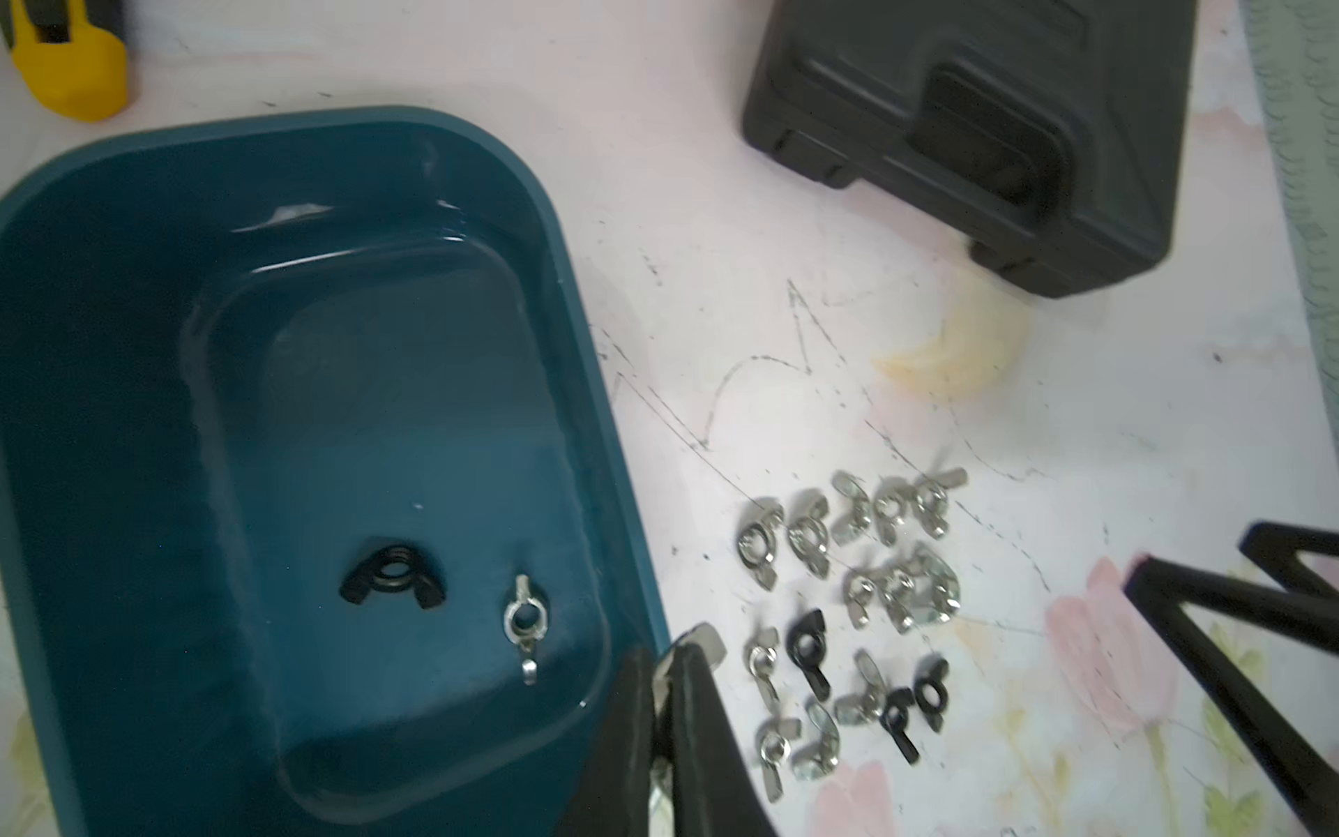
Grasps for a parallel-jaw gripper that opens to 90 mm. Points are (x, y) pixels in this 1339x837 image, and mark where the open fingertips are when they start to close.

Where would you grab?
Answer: [[777, 586], [836, 710]]

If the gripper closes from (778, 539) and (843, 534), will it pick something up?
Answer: Yes

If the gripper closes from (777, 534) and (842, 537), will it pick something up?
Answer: Yes

